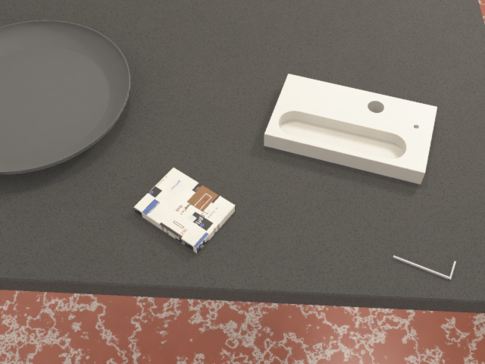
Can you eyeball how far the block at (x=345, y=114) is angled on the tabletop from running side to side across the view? 18 deg.
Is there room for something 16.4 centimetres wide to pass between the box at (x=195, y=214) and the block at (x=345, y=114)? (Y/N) N.
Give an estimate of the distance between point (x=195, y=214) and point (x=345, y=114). 23.8 centimetres.
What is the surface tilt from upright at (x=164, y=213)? 90 deg.
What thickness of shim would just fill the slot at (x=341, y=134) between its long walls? 4.2 centimetres.
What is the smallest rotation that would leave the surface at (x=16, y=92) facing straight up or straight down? 0 deg.
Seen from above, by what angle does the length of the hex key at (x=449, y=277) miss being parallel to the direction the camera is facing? 64 deg.
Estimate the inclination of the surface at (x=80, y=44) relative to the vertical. 66 deg.
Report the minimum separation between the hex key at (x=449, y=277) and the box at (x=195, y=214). 18.9 centimetres.
